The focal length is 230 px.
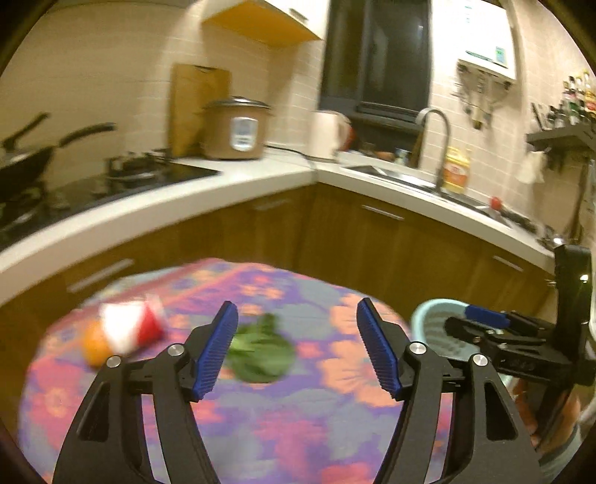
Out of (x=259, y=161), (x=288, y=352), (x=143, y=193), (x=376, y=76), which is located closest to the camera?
(x=288, y=352)

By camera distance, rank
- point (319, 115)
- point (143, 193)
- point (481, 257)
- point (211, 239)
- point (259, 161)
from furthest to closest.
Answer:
point (319, 115), point (259, 161), point (481, 257), point (211, 239), point (143, 193)

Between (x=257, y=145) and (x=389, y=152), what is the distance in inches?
31.82

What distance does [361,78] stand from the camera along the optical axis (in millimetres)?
1079

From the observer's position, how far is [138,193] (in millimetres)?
385

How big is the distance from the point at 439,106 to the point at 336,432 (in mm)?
1359

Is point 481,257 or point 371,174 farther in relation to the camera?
point 371,174

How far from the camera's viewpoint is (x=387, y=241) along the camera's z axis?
0.759 metres

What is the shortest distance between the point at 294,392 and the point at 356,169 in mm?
909

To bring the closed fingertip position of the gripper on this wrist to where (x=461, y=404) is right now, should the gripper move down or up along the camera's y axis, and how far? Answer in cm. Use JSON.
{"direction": "down", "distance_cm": 2.2}

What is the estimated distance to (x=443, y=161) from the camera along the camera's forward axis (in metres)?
0.862

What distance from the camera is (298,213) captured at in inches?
31.77

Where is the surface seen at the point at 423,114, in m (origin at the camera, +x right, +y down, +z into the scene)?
(0.520, -0.544, 0.727)

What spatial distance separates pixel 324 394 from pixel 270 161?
2.559 ft

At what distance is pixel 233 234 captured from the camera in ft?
1.904

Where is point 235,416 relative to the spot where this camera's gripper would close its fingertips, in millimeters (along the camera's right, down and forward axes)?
(-62, 135, 46)

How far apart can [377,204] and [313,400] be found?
2.166ft

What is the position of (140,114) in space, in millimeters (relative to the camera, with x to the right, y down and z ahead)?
(-627, -525, 636)

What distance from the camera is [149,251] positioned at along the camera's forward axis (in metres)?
0.381

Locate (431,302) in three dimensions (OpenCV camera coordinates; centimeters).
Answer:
(29.6, 12.4, 43.6)

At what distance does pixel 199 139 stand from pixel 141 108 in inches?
12.33

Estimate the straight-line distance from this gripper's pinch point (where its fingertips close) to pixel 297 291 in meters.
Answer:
0.226

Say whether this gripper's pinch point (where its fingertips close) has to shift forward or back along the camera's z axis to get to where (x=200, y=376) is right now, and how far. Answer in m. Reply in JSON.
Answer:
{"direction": "back", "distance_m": 0.068}

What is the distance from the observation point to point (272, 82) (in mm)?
1080

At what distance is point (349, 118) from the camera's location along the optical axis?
1227mm

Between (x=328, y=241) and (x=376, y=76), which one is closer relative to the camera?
(x=328, y=241)

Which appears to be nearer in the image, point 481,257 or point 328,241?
point 481,257
